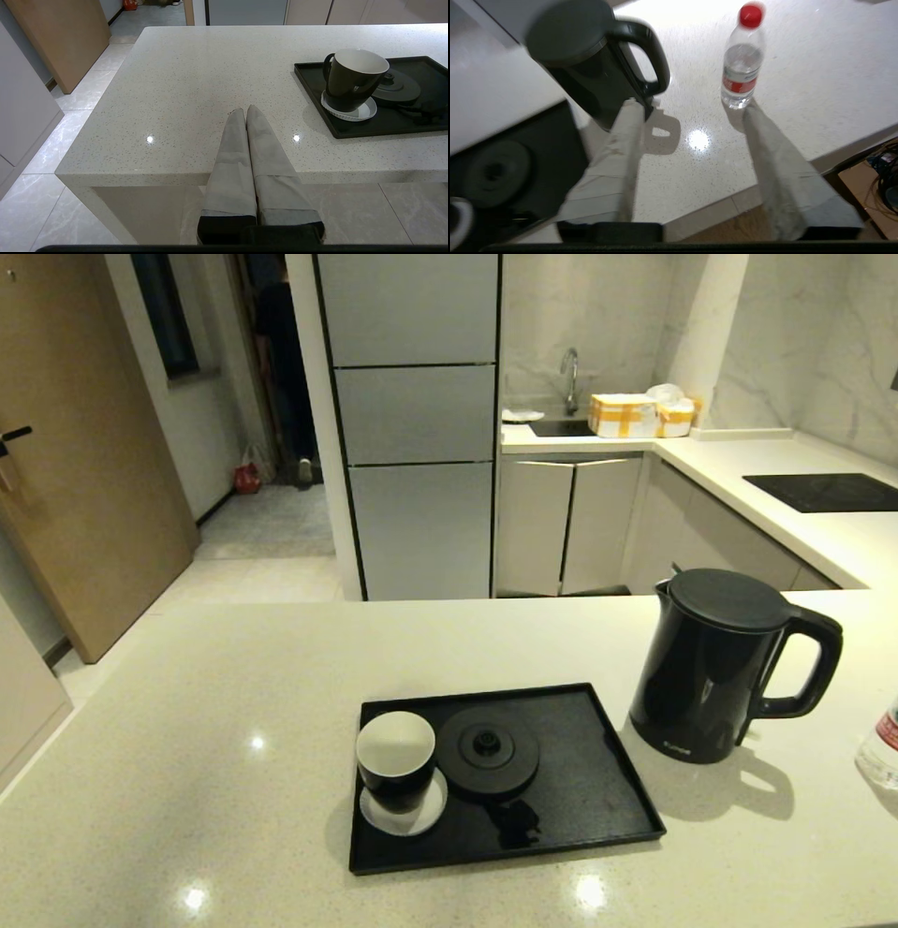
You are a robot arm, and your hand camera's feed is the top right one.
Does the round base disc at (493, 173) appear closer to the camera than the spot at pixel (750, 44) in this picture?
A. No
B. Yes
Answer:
A
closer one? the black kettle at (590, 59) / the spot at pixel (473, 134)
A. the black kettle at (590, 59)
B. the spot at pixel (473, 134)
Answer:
A
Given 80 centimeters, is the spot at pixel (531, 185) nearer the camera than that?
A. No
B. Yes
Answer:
B
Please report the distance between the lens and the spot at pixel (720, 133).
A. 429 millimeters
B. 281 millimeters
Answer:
A
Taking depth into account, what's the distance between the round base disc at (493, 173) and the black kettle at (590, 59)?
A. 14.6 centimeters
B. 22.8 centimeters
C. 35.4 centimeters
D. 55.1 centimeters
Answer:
C
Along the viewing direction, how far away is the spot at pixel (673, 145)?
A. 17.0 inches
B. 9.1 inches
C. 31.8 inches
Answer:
A
